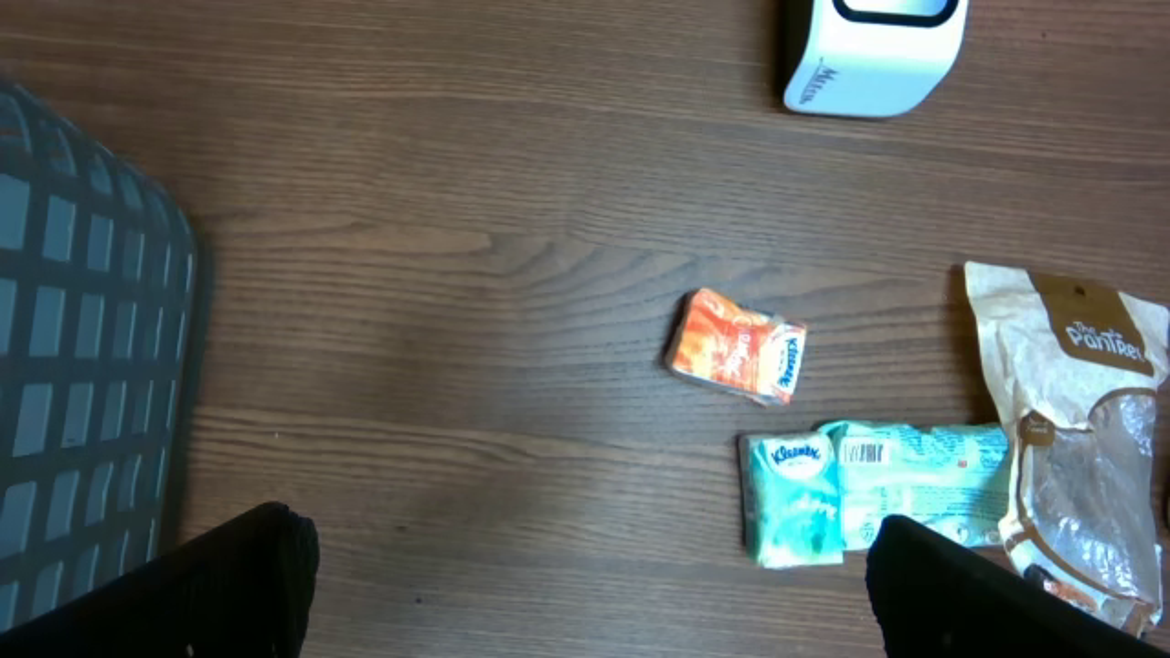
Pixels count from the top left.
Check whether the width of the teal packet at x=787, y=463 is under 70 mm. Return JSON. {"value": true}
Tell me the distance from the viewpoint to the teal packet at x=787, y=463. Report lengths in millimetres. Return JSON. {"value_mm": 345}
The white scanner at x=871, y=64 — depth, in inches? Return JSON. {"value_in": 13.5}
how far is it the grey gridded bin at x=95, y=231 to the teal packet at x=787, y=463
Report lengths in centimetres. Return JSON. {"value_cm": 35.4}
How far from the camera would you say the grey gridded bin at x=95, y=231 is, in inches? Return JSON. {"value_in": 9.4}
